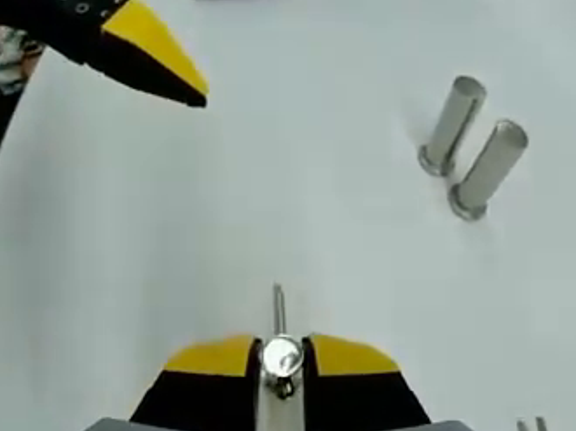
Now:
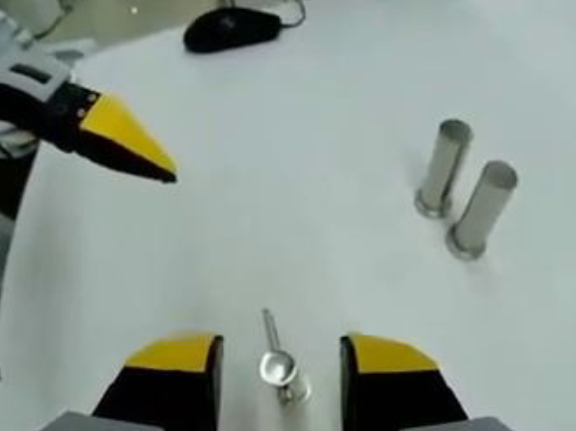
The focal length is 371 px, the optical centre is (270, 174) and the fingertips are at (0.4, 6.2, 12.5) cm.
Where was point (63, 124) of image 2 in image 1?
[81, 28]
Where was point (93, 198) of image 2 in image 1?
[86, 129]
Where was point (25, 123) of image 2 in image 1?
[35, 28]
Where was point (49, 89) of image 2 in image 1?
out of view
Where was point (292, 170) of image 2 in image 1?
[296, 115]
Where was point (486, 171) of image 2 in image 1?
[497, 128]
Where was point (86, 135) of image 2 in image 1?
[107, 39]
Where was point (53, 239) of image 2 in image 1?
[39, 170]
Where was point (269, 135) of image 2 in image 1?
[275, 80]
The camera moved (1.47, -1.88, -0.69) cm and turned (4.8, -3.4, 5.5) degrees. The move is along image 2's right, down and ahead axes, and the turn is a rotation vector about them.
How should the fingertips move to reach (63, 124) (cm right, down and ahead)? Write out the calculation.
Same point in image 1: (81, 28)
Lens distortion: too large to triangulate
Depth by eye ≈ 14.0 cm
Right of the camera ≈ -8.8 cm
Down from the camera ≈ -2.1 cm
From the fingertips = (right, down, depth) - fingertips = (-8.8, -2.1, 14.0) - (0.4, 6.2, 12.5) = (-9.2, -8.3, 1.5) cm
Between the fingers? no
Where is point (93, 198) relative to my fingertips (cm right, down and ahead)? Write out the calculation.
Same point in image 1: (86, 129)
Lens distortion: too large to triangulate
Depth by eye ≈ 26.6 cm
Right of the camera ≈ -13.8 cm
Down from the camera ≈ 1.8 cm
From the fingertips = (right, down, depth) - fingertips = (-13.8, 1.8, 26.6) - (0.4, 6.2, 12.5) = (-14.2, -4.4, 14.1) cm
Between the fingers? no
